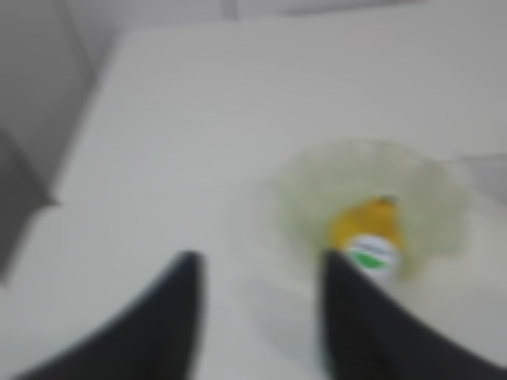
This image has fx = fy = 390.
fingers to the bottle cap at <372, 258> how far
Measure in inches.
5.8 inches.
